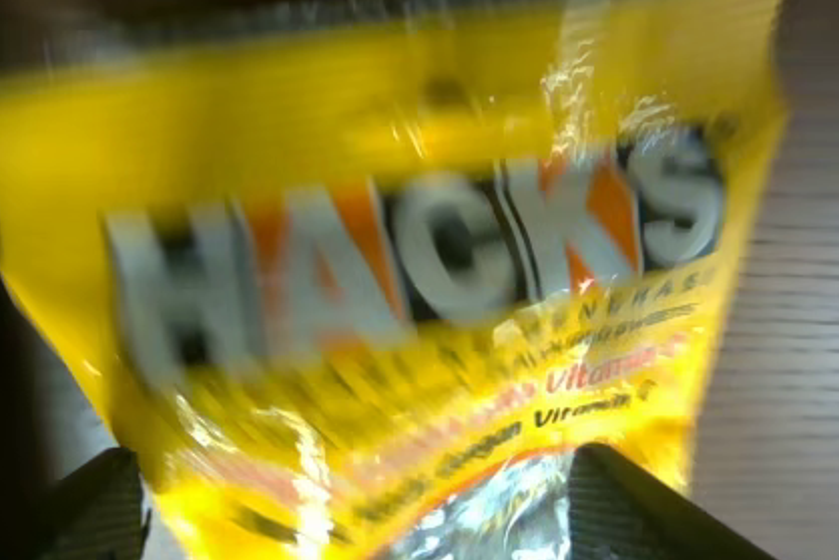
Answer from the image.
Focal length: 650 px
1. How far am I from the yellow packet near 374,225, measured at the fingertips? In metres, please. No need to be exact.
approx 0.04 m
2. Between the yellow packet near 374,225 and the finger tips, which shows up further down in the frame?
the finger tips
